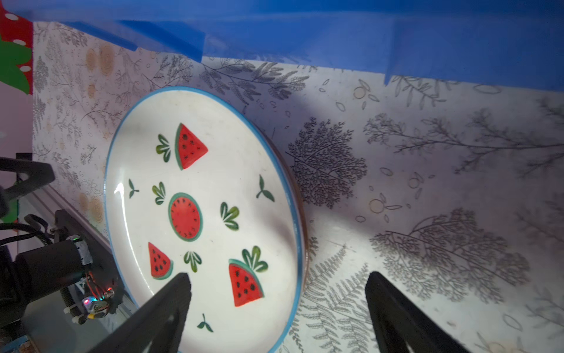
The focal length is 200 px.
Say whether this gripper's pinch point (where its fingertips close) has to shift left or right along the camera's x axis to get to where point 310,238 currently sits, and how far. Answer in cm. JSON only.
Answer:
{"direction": "right", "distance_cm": 2.6}

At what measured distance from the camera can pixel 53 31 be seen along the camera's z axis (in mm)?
318

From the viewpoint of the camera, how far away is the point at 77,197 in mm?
327

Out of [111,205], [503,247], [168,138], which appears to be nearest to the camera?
[503,247]

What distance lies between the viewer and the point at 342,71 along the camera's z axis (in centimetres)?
13.9

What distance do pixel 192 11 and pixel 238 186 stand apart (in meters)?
0.10

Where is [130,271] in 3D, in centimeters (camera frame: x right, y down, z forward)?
(-15.0, 9.4, 20.1)

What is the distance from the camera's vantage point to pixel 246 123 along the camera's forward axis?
11.9 cm

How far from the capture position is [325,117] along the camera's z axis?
5.70 inches

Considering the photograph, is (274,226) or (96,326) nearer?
(274,226)

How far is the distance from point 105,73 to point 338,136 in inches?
12.42

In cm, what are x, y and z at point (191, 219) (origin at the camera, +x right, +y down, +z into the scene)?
(-7.3, 3.7, 16.7)

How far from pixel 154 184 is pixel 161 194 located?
1.1 cm

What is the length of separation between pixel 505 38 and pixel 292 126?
112mm

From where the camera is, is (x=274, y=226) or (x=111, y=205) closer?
(x=274, y=226)

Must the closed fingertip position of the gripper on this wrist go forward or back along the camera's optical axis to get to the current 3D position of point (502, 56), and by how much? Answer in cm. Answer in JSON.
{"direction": "back", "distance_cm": 2.0}

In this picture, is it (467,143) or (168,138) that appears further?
(168,138)

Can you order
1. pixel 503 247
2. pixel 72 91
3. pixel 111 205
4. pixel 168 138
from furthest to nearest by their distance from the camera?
pixel 72 91 > pixel 111 205 > pixel 168 138 > pixel 503 247

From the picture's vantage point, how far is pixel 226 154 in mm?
143

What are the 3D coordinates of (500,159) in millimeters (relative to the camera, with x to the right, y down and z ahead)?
(120, -6, 107)

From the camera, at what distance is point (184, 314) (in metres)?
0.09

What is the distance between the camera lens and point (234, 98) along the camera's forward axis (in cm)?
17.8

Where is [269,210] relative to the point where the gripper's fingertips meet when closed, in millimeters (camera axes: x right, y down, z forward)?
(-5, -26, 37)

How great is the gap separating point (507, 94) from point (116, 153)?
0.925 feet

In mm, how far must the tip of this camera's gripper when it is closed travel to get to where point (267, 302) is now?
58

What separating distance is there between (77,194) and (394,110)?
457mm

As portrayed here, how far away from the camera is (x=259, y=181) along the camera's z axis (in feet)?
0.43
